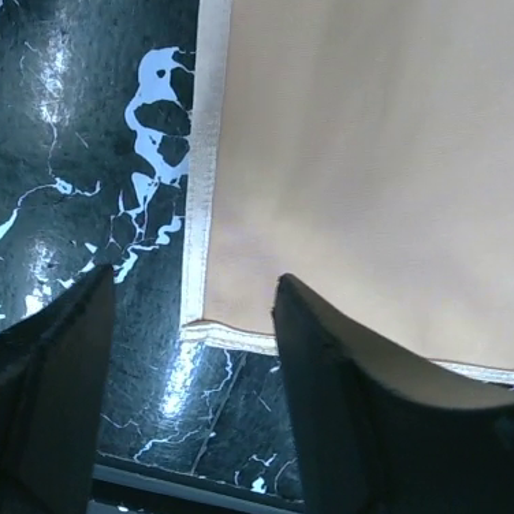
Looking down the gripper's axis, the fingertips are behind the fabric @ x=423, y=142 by 3 cm.
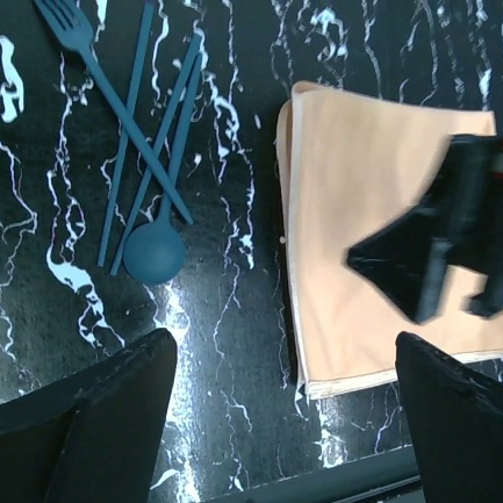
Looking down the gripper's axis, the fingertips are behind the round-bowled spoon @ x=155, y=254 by 14 cm.
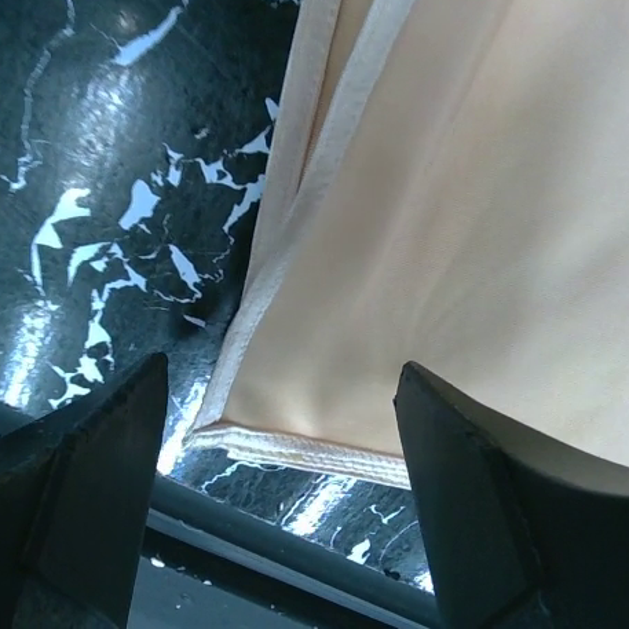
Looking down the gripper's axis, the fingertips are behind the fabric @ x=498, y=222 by 2 cm.
